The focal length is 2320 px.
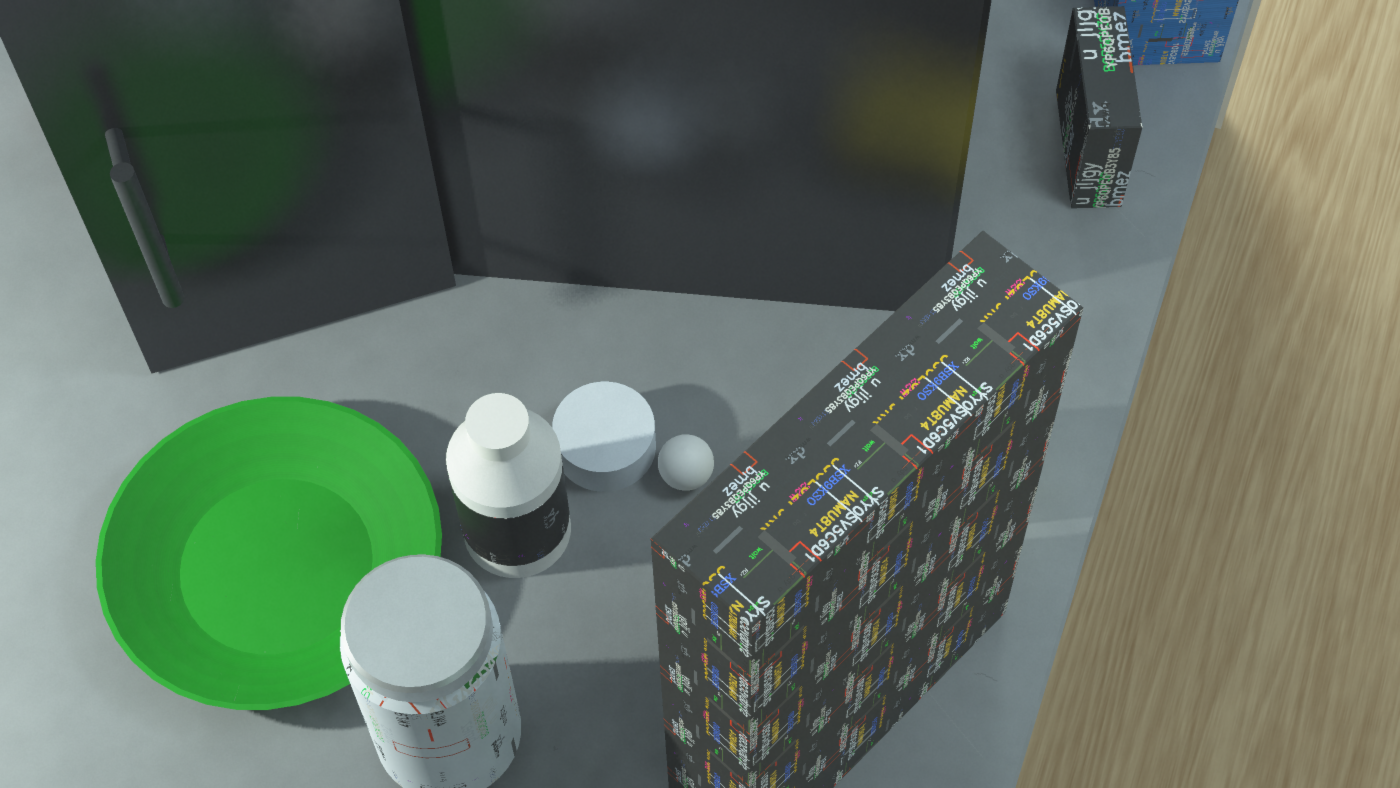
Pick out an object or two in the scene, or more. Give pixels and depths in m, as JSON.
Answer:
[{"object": "box", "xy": [1098, 107], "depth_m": 1.226}, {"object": "jar", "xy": [431, 674], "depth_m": 1.007}]

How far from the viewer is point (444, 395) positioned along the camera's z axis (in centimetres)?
123.5

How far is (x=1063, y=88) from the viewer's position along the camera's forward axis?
1299 mm

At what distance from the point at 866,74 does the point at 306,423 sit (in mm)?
352

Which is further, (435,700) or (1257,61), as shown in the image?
(1257,61)

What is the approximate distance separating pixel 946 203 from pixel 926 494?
0.288 meters

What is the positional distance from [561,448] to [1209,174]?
3.895 ft

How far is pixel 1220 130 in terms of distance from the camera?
88.12 inches

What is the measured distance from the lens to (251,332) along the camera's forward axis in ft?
4.062

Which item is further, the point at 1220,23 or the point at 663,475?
the point at 1220,23

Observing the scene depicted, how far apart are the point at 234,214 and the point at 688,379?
0.256 meters

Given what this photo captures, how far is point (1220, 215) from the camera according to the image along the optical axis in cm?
219.1

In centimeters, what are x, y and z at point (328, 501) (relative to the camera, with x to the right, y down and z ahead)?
(-19.3, 5.6, 120.1)

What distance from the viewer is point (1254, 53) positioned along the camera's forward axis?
228.2cm

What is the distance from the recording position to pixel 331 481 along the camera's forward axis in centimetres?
120.5

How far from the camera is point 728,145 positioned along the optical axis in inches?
44.76

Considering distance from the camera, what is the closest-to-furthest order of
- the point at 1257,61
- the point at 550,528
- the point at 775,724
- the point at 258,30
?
the point at 775,724, the point at 258,30, the point at 550,528, the point at 1257,61

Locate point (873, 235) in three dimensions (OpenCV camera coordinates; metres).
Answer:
(0.089, -0.082, 1.194)
